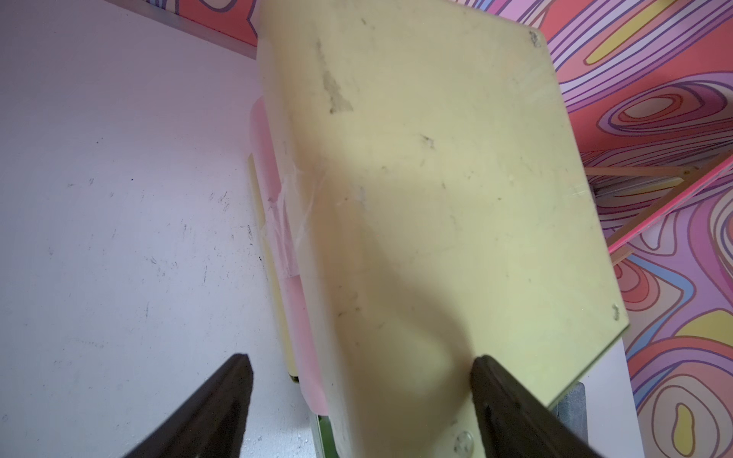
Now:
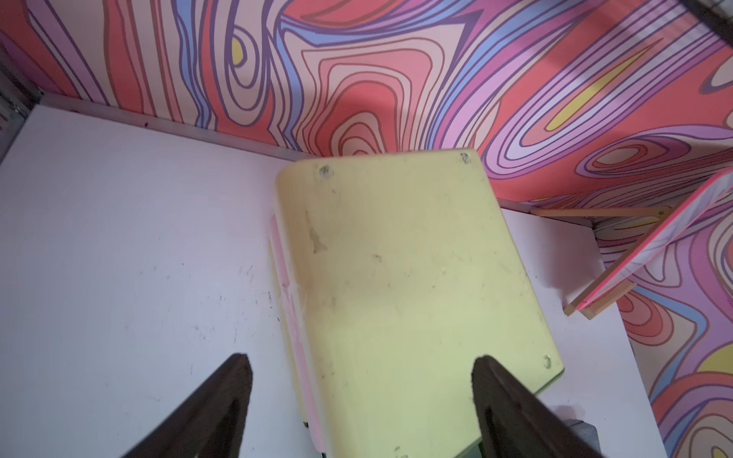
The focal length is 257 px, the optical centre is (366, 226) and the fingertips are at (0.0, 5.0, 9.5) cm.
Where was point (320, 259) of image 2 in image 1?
[341, 125]
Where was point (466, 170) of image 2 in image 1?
[535, 55]
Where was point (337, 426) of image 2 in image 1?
[361, 387]
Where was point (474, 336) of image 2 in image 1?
[543, 273]
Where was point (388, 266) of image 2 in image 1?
[442, 157]
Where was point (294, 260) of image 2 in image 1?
[293, 129]
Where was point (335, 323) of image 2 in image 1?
[364, 228]
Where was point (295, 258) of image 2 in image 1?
[296, 124]
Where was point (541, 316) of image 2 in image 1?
[608, 258]
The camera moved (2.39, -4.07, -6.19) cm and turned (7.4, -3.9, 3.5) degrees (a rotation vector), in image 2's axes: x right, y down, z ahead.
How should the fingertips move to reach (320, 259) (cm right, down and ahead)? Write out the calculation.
Same point in image 1: (341, 125)
Lens distortion: small
Without the rotation = (341, 125) rotated by (-7.4, 3.9, -3.5) degrees = (354, 163)
Parallax in y = 163 - 259 = -96 px
Pixels from centre = 163 - 226 = -63 px
Depth = (focal length * move down - pixels from centre * move ahead) / parallax = (257 * (-4.07) - (-63) * (-6.19)) / (-96) = (-1045.99 - 389.97) / (-96) = -1435.96 / (-96) = 15.0 cm
Right of the camera = (x - centre x) * depth / focal length = (320 - 366) * 15.0 / 257 = -2.7 cm
Down from the camera = (y - centre y) * depth / focal length = (259 - 226) * 15.0 / 257 = 1.9 cm
From the fingertips = (right, down, depth) - fingertips = (-2.7, 1.9, 15.0) - (0.0, 5.0, 9.5) = (-2.7, -3.1, 5.5) cm
If I closed now, would that point be between the fingertips? no
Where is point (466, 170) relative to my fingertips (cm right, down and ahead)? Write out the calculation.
Same point in image 1: (535, 55)
Lens distortion: small
Without the rotation = (535, 55) rotated by (-7.4, 3.9, -3.5) degrees = (537, 83)
Parallax in y = 83 - 170 = -87 px
Pixels from centre = 83 - 226 = -143 px
Depth = (focal length * move down - pixels from centre * move ahead) / parallax = (257 * (-4.07) - (-143) * (-6.19)) / (-87) = (-1045.99 - 885.17) / (-87) = -1931.16 / (-87) = 22.2 cm
Right of the camera ~ 8.7 cm
Down from the camera ~ -4.5 cm
From the fingertips = (right, down, depth) - fingertips = (8.7, -4.5, 22.2) - (0.0, 5.0, 9.5) = (8.7, -9.5, 12.7) cm
If I closed now, would that point be between the fingertips? no
